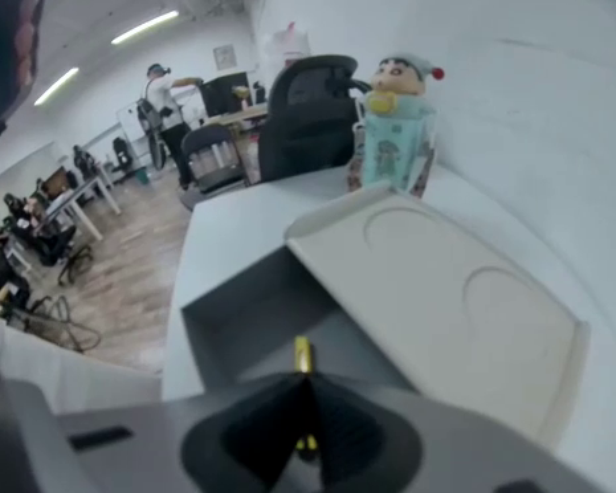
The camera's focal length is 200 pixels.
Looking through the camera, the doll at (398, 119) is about 203 millimetres away.
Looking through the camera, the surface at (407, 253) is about 145 millimetres away.
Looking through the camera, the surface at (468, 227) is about 274 millimetres away.
